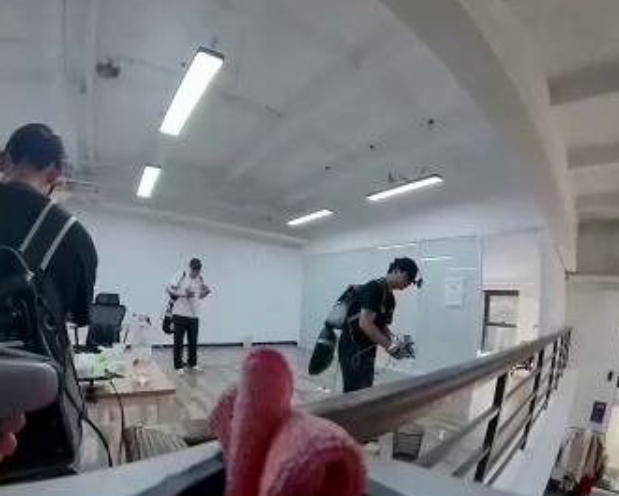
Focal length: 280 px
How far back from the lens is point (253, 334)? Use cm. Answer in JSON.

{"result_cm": 572.4}

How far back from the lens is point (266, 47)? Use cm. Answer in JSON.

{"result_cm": 262.5}

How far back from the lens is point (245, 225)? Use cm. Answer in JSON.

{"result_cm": 580.7}

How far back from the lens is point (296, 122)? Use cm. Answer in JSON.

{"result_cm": 390.3}

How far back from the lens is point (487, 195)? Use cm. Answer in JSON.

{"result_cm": 419.7}

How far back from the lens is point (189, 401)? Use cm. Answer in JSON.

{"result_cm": 264.1}

